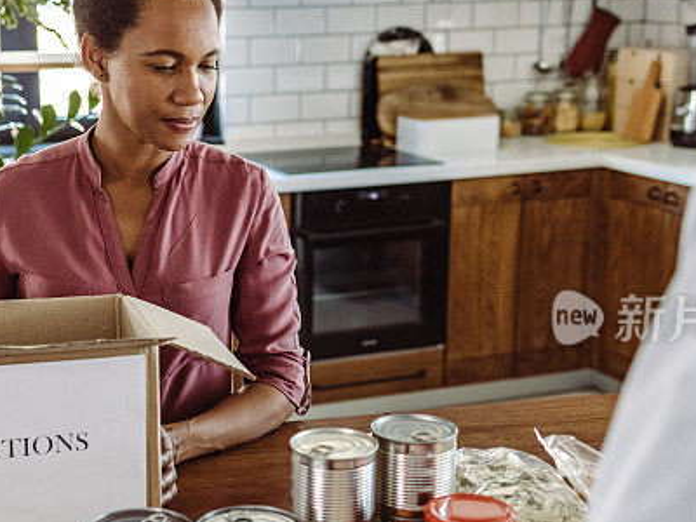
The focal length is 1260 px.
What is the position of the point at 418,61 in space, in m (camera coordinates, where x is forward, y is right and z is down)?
(5.16, 0.28, -0.80)

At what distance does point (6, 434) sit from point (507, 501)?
0.54m

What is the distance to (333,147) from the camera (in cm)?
500

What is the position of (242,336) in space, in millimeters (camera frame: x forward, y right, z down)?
(2116, -177, 127)

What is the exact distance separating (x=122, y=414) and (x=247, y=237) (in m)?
0.88

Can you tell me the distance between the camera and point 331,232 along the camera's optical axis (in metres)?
4.42

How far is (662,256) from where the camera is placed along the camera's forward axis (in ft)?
15.4

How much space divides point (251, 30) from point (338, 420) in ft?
10.5

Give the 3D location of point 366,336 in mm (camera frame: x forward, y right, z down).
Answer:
(4627, 66, 277)

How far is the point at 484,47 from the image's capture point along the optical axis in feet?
17.6

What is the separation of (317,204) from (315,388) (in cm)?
69

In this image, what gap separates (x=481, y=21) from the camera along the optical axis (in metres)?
5.35

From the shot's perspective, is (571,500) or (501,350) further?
(501,350)

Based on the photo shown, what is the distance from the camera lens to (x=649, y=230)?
15.6 ft

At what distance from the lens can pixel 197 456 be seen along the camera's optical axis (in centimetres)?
169

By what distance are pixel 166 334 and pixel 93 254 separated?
80 centimetres

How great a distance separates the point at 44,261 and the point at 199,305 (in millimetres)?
266

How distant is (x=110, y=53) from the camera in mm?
2134

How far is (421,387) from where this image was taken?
15.7 feet

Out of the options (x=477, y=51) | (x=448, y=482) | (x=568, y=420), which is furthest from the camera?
(x=477, y=51)

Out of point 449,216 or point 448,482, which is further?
point 449,216

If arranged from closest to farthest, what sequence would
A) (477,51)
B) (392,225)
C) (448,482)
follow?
1. (448,482)
2. (392,225)
3. (477,51)

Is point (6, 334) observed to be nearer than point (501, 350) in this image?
Yes
